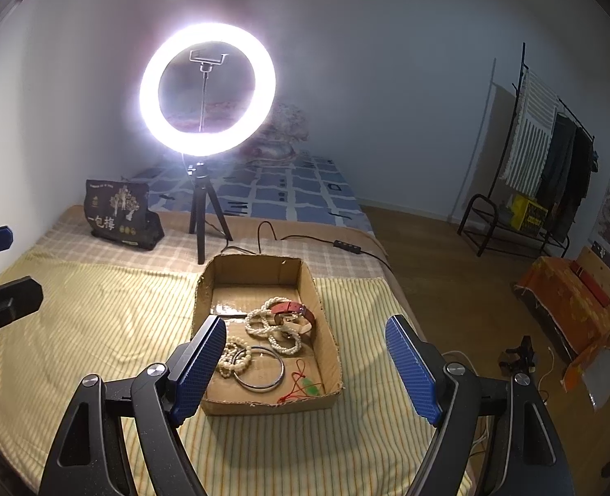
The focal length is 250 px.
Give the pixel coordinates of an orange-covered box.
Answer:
(569, 293)

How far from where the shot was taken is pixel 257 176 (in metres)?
1.060

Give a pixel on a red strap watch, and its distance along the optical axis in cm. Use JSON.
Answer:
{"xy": [291, 307], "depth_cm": 34.5}

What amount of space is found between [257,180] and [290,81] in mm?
890

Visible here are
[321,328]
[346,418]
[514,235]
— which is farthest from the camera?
[514,235]

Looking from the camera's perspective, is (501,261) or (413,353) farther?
(501,261)

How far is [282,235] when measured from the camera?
63.4cm

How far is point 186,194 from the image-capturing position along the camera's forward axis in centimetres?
78.7

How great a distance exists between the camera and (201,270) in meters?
0.474

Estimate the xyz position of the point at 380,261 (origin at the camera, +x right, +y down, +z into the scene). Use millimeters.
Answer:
(188, 34, 605)

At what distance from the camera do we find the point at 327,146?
163.8cm

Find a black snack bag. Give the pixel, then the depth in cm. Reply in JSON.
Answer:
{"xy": [119, 214], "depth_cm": 45.8}

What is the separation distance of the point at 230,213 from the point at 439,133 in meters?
1.664

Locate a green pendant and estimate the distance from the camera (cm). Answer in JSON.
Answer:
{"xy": [307, 386], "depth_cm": 29.5}

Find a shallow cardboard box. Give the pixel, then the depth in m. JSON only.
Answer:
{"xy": [265, 407], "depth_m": 0.227}

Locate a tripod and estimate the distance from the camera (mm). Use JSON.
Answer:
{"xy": [200, 210], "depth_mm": 481}

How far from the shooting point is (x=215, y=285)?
42.8 cm

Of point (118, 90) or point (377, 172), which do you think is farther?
point (377, 172)

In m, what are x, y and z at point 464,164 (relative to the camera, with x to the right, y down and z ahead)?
(1.293, -0.682, 1.672)

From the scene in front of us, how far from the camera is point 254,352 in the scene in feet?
1.091

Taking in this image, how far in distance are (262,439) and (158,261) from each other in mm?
400

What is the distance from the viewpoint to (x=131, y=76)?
673mm

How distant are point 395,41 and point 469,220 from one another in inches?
61.71
